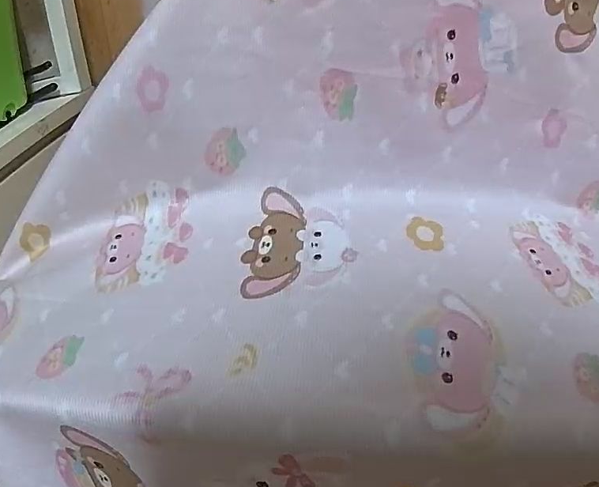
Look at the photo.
<question>Distance of the spot at pixel (305, 402) from camera < 100 millimeters?</question>
<answer>No.</answer>
<question>The spot at pixel (440, 148) — depth? Report lengths in mm. No need to be exact.</question>
<answer>About 308 millimeters.</answer>
<question>Say which is more distant from the camera: the spot at pixel (134, 427) or the spot at pixel (306, 29).</question>
<answer>The spot at pixel (306, 29).</answer>
<question>Say the depth of the spot at pixel (207, 365). Report lengths in mm. No need to be exact.</question>
<answer>About 211 millimeters.</answer>
